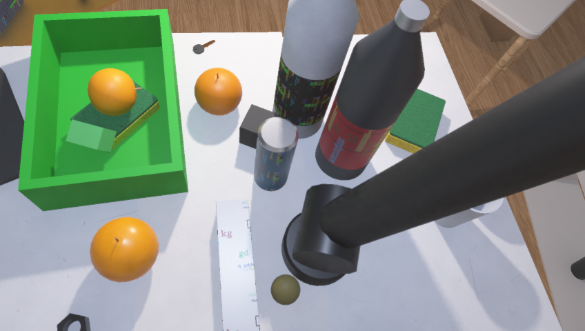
Ranking the sponge at (x=417, y=122) and the can at (x=274, y=152) by depth, the farther comes out as the sponge.
Of the spot at pixel (x=421, y=107) and the bottle at (x=373, y=92), the camera is farther from the spot at pixel (x=421, y=107).
Judging by eye, the spot at pixel (x=451, y=241) is six hundred thirty-one millimetres from the camera.
